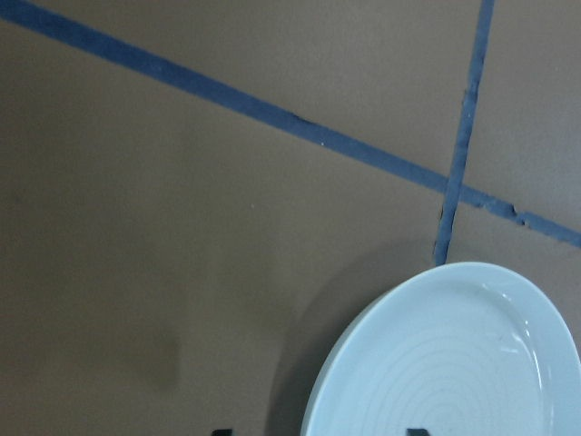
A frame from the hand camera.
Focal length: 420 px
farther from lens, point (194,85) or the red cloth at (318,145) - no red cloth in this image
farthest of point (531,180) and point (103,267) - point (531,180)
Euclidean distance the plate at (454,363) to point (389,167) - 11.9 cm
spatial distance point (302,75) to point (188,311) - 12.9 cm
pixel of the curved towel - curved towel not found
